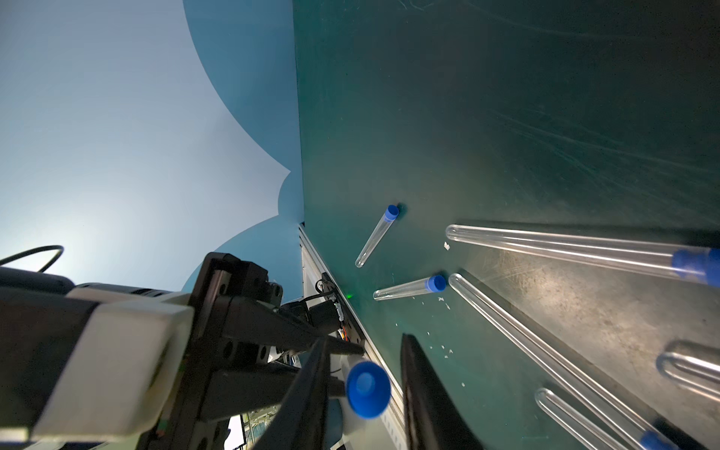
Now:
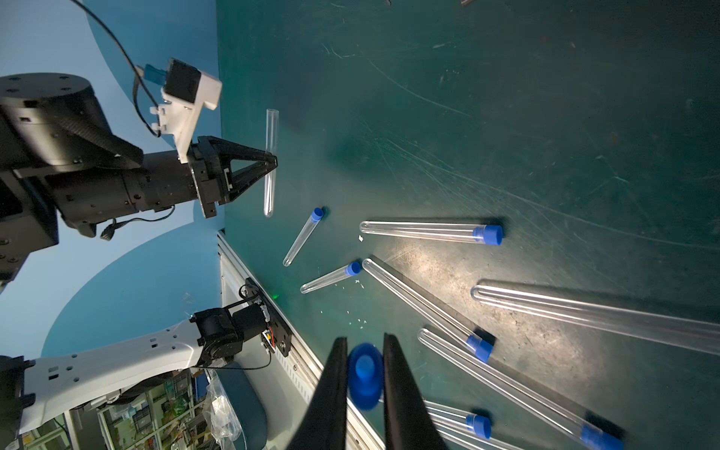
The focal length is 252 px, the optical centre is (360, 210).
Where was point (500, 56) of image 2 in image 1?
out of view
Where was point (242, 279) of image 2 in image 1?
[319, 273]
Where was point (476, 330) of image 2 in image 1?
[661, 424]
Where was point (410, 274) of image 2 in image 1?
[524, 305]
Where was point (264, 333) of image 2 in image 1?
[339, 331]
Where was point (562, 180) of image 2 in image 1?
out of view
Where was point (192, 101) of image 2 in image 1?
moved
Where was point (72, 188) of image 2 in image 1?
moved
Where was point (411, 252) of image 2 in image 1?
[528, 275]
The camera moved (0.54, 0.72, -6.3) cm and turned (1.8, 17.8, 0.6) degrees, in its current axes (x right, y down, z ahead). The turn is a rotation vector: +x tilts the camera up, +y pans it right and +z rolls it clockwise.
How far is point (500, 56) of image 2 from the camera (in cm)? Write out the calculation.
Match in image 1: out of view, so can't triangulate
Depth ≈ 19.6 cm
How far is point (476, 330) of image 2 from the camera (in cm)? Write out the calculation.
Match in image 1: (661, 424)
Lens distortion: small, but non-square pixels can throw off triangulation
Depth ≈ 24.2 cm
